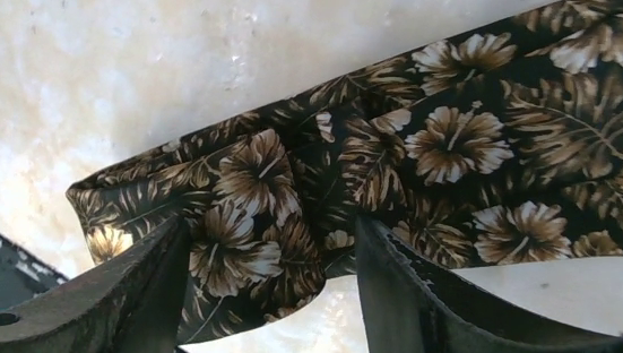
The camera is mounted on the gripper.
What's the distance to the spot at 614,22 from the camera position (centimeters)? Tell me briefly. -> It's 11.2 centimetres away.
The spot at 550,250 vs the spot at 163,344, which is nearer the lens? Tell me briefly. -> Should be the spot at 163,344.
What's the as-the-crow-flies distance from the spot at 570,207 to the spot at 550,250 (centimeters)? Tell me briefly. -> roughly 1.4 centimetres
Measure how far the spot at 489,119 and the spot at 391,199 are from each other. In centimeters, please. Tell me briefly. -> Close to 3.3 centimetres.
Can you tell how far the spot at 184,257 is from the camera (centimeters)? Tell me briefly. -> Roughly 13.2 centimetres.
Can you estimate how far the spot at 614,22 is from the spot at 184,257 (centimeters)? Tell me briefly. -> That's roughly 11.9 centimetres.
